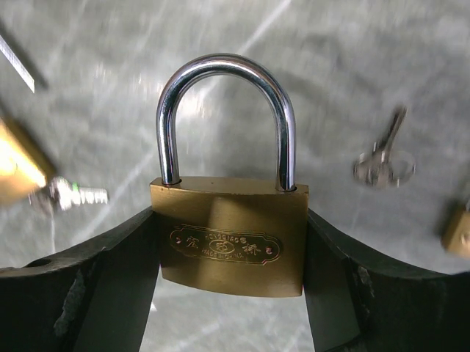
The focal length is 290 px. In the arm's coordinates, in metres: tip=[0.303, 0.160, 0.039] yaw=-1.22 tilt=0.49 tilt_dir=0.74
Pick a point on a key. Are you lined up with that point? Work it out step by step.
Key: at (372, 169)
Going straight down, the gripper lands at: (230, 210)
Error right in the image ≈ 0.072 m
Error up in the image ≈ 0.016 m
Image right, in the arm's axes = (cos(yaw), sin(yaw)) = (cos(-1.22), sin(-1.22)) = (0.344, -0.939)
Image up, in the arm's axes = (-sin(yaw), cos(yaw)) = (0.939, 0.344)
Move = error right × image right + error up × image up = 0.072 × (0.344, -0.939) + 0.016 × (0.939, 0.344) = (0.040, -0.062) m
New position = tip + move = (0.303, 0.160) + (0.040, -0.062) = (0.343, 0.098) m
Length of the move = √(0.040² + (-0.062)²) = 0.074 m
Lined up (within 0.02 m)? 0.074 ≥ 0.02, so no
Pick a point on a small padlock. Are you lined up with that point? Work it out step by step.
Small padlock: at (456, 240)
Going straight down, the gripper lands at: (230, 210)
Error right in the image ≈ 0.119 m
Error up in the image ≈ -0.018 m
Image right, in the arm's axes = (cos(yaw), sin(yaw)) = (cos(-1.22), sin(-1.22)) = (0.344, -0.939)
Image up, in the arm's axes = (-sin(yaw), cos(yaw)) = (0.939, 0.344)
Move = error right × image right + error up × image up = 0.119 × (0.344, -0.939) + (-0.018) × (0.939, 0.344) = (0.024, -0.118) m
New position = tip + move = (0.303, 0.160) + (0.024, -0.118) = (0.327, 0.042) m
Length of the move = √(0.024² + (-0.118)²) = 0.120 m
Lined up (within 0.02 m)? 0.120 ≥ 0.02, so no
